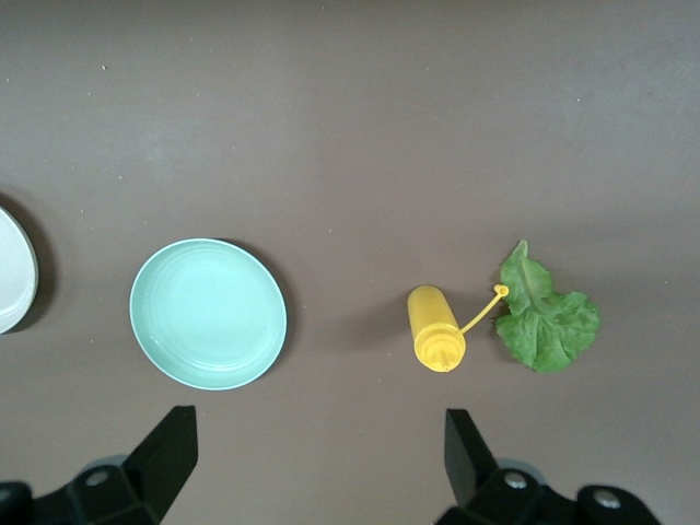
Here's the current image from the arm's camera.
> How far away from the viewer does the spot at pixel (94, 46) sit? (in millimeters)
484
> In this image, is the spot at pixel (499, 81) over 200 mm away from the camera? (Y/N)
Y.
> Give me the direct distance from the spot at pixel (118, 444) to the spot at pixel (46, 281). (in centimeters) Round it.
25
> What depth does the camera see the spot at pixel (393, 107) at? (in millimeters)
480
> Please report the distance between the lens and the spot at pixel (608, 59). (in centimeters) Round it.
46
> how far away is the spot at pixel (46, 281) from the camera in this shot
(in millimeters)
553
